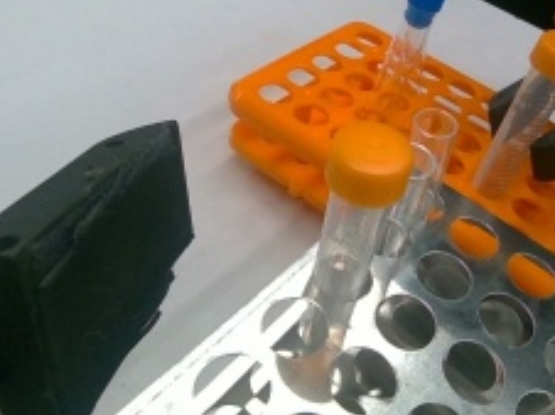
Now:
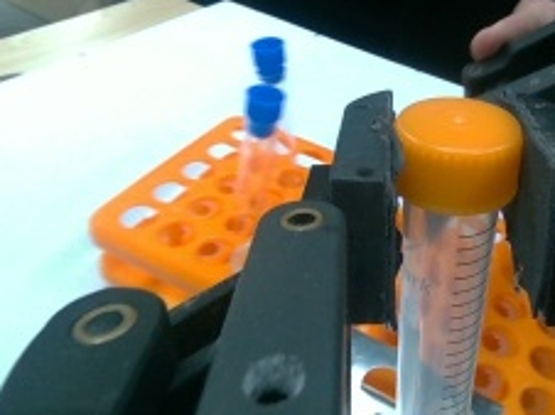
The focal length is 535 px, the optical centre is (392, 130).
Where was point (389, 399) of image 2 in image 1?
hidden
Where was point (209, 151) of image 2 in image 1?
[336, 48]
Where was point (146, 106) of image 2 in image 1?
[259, 7]
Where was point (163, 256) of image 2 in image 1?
[300, 132]
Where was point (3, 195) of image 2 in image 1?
[134, 64]
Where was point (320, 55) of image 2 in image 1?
out of view
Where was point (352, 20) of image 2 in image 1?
out of view
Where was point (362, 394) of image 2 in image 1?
hidden
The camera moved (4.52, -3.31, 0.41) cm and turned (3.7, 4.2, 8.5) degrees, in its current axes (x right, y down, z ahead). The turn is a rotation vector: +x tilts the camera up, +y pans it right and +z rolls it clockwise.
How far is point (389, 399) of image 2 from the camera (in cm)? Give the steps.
Match in image 1: hidden, so can't triangulate
Estimated depth ≈ 18.1 cm
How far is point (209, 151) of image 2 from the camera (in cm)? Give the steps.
Match in image 1: (336, 48)
Lens distortion: small
Without the rotation = (336, 48) rotated by (-3.7, -4.2, -8.5) degrees = (288, 94)
Shift in x = 288 − 209 = 79 px
Pixels from centre = 288 − 392 = -104 px
Depth = (focal length × move right − pixels from centre × move ahead) / shift = (535 × 4.52 − (-104) × 0.41) / 79 = (2418.2 − (-42.64)) / 79 = 2460.84 / 79 = 31.1 cm
